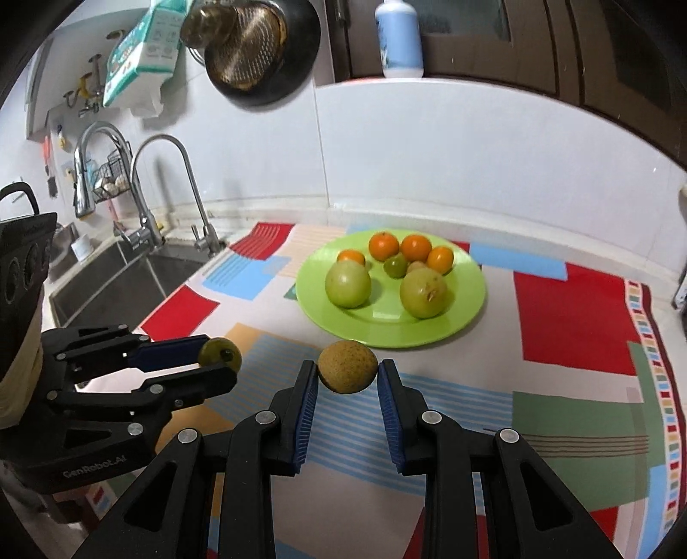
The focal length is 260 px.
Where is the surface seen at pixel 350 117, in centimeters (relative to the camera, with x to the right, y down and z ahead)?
(0.4, -26.0, 32.4)

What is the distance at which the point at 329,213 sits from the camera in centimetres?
42.9

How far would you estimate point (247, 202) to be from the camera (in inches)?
19.47

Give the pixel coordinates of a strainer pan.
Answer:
(253, 47)

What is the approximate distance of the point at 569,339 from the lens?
0.710 ft

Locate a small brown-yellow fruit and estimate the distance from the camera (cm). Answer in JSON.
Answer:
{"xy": [348, 372], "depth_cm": 11.1}

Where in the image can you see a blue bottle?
[399, 38]

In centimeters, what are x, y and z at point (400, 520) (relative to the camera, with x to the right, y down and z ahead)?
(3.5, 14.9, 12.6)

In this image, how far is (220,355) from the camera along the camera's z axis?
0.135 m

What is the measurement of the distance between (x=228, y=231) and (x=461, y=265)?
460 mm

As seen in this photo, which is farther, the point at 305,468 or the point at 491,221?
the point at 491,221

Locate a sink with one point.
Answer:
(112, 283)

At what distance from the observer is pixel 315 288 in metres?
0.302

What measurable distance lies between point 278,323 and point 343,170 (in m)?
0.258

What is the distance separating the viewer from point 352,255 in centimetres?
32.3

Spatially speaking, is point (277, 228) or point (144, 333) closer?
point (144, 333)

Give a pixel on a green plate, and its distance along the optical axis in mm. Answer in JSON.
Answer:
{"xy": [467, 310], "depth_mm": 248}

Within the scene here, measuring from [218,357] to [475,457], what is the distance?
5.26 inches

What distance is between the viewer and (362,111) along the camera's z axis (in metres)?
0.311

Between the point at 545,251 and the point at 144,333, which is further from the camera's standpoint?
the point at 545,251

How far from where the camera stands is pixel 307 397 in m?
0.093

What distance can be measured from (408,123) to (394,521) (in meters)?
0.427
